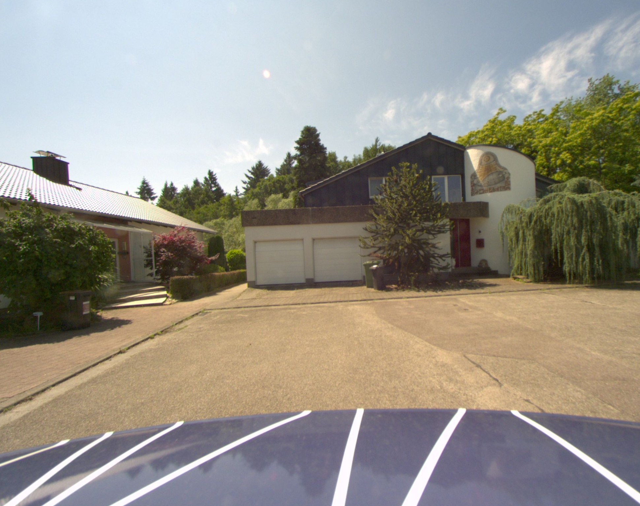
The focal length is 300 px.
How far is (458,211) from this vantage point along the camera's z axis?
13.4 metres

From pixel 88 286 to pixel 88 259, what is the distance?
0.78 m

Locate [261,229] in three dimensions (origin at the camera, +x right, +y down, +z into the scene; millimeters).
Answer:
(-2551, -1075, 14475)

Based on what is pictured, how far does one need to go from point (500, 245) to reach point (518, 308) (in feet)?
24.0

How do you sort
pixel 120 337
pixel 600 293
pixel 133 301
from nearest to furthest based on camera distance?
pixel 120 337
pixel 600 293
pixel 133 301

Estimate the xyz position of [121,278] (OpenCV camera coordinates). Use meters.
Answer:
(-9.12, 1.21, 15.62)

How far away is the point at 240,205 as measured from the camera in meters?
82.8

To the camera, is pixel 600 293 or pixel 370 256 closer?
pixel 600 293

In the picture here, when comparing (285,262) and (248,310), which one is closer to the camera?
(248,310)

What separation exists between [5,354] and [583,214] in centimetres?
1503

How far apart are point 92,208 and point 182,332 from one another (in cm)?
1003

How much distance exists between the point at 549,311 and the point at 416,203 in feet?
23.9

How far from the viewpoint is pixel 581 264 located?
862cm

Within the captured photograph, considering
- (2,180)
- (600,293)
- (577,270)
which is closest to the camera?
(600,293)

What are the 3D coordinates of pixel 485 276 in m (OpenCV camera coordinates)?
(7.88, 1.11, 13.17)

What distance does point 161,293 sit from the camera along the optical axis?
45.2 ft

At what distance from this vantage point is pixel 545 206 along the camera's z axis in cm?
1012

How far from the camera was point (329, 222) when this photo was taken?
1398 cm

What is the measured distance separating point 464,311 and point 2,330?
11.7 meters

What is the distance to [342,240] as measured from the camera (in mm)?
14235

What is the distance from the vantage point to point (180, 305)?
12173mm

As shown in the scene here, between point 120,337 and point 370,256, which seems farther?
point 370,256

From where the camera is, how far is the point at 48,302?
310 inches
